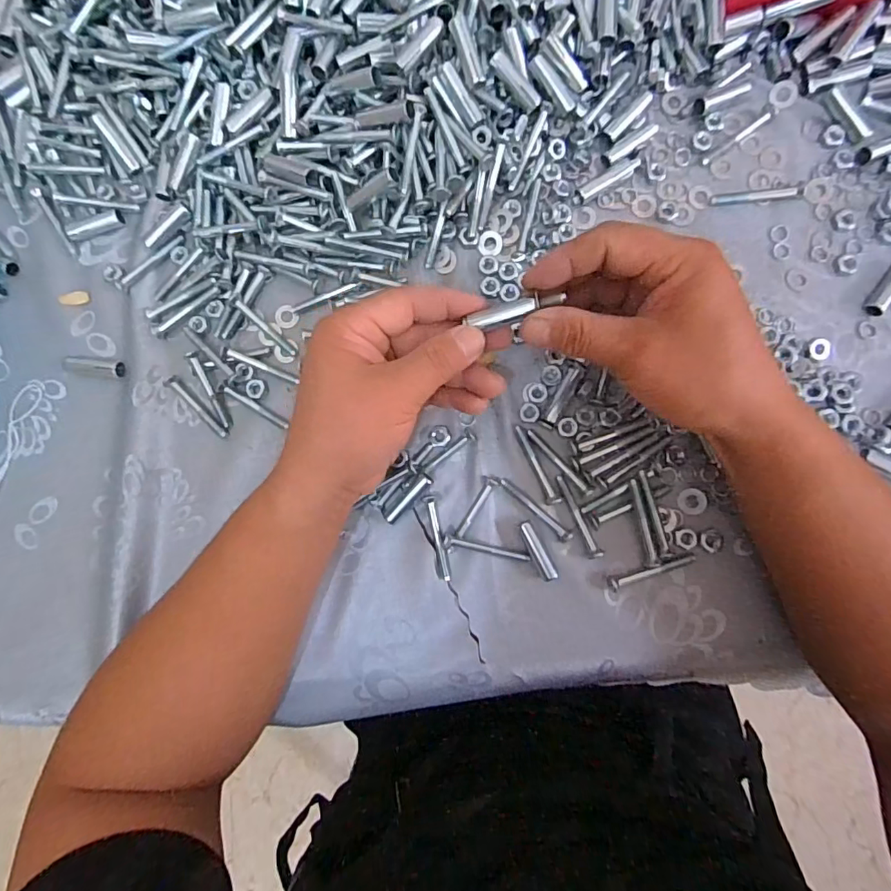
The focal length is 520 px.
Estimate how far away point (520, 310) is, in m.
0.273
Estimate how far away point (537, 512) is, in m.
0.332
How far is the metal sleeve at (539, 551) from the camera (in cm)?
33.1
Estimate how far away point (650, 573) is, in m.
0.322
